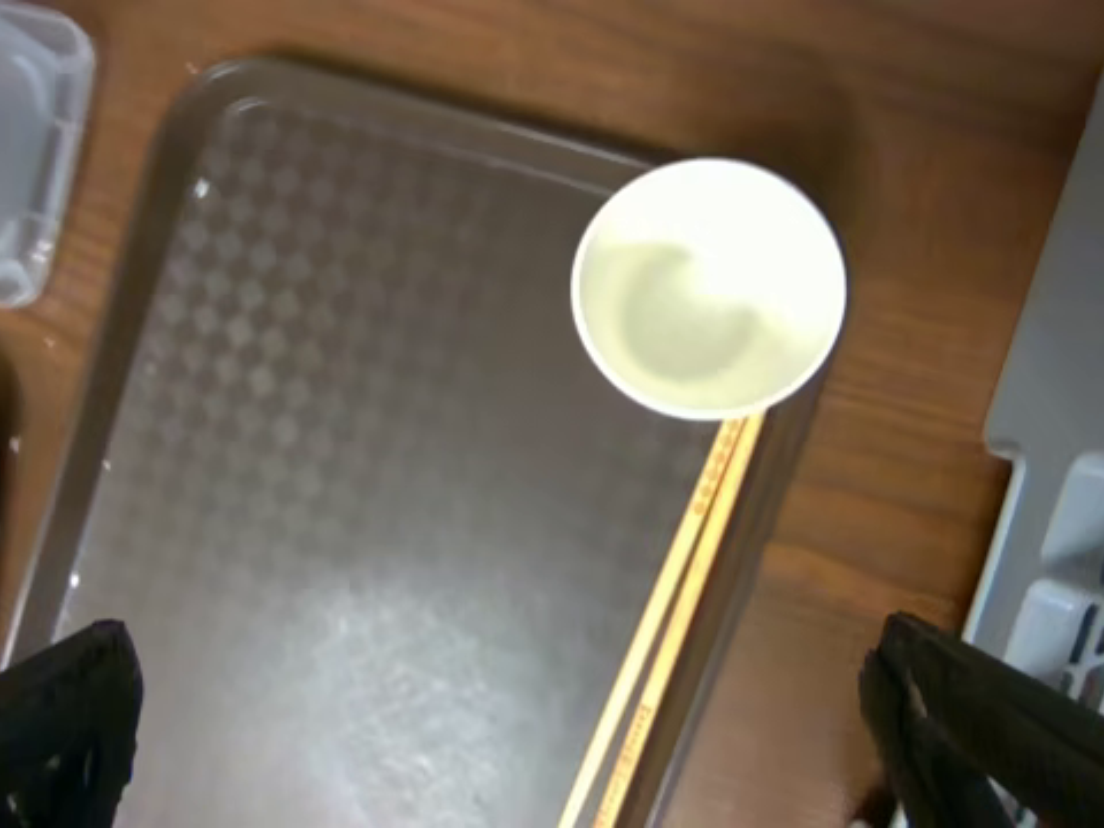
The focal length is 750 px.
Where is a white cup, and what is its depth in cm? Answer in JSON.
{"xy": [709, 263], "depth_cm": 23.1}
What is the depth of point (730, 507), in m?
0.296
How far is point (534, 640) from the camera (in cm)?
31.5
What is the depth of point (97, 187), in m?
0.355
